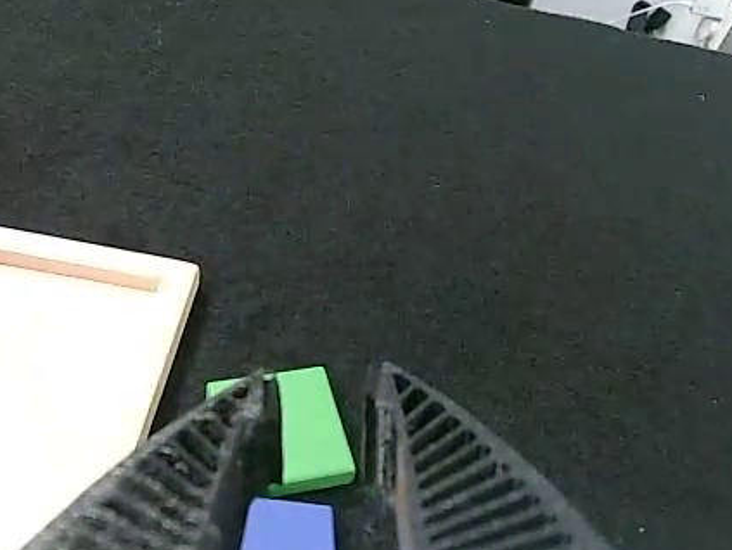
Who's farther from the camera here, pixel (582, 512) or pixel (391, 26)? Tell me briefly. It would be pixel (391, 26).
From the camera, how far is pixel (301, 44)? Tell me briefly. It's roughly 13.8 inches from the lens.
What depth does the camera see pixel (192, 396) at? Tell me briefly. The depth is 8.9 inches.
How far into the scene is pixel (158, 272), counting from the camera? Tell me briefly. It's about 9.6 inches away.
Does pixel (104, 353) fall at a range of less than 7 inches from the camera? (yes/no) No
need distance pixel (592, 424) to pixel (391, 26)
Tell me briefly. It's about 8.5 inches.
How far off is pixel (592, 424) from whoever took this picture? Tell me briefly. I'd say 9.5 inches.
